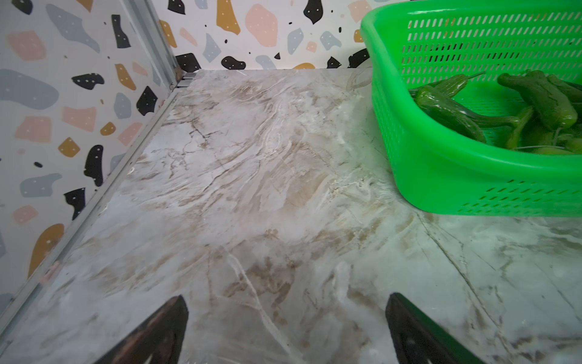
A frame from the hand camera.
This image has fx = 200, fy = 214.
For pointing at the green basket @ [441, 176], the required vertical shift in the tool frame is up.
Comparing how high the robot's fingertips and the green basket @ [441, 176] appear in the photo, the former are lower.
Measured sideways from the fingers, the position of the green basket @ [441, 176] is 0.112 m to the right.
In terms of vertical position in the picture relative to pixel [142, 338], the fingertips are further up.
